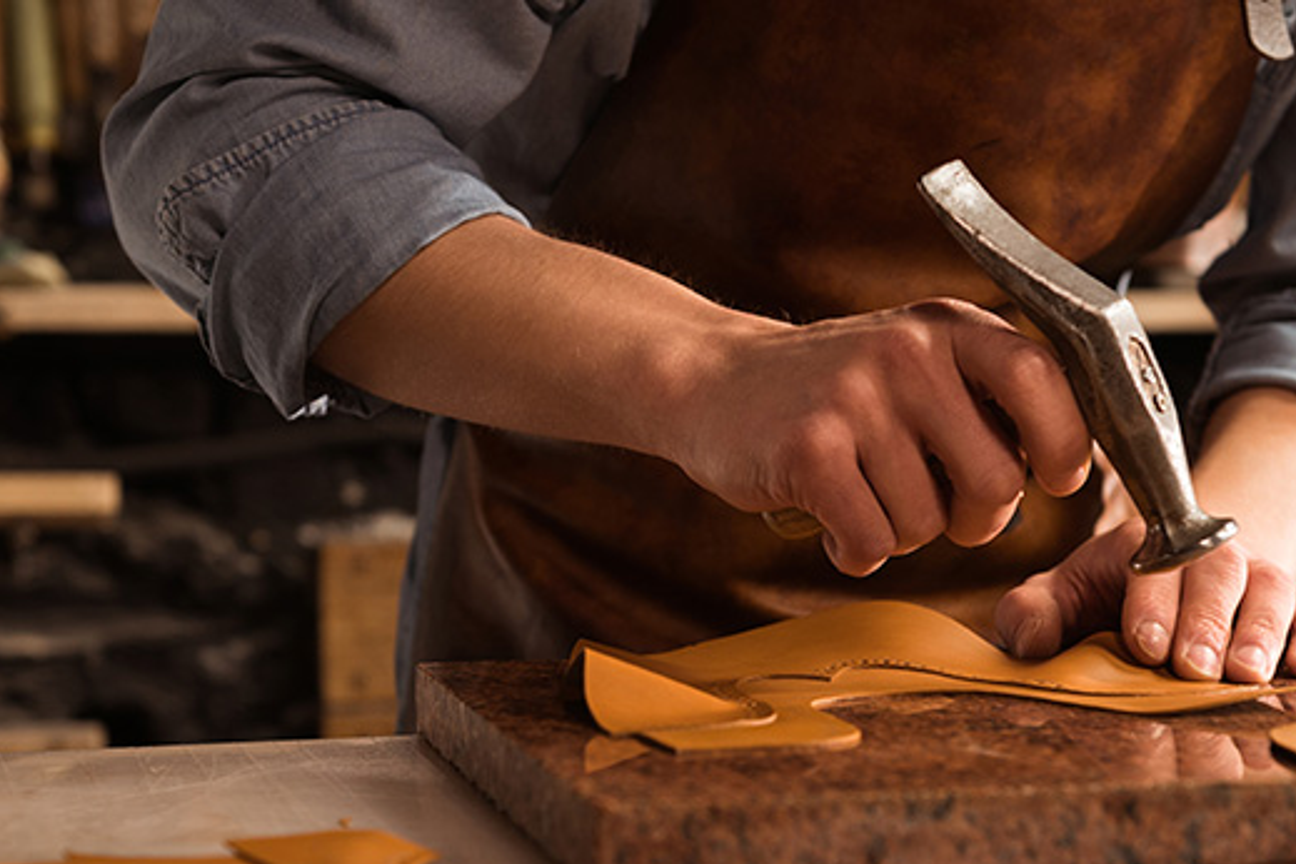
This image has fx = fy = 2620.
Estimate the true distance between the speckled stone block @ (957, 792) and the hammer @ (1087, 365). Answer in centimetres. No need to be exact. 15 centimetres
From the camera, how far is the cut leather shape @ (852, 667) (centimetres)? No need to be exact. 83 centimetres
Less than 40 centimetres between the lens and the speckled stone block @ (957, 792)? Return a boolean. false
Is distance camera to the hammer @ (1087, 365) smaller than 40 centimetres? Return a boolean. false
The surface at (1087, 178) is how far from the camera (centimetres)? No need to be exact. 99 centimetres
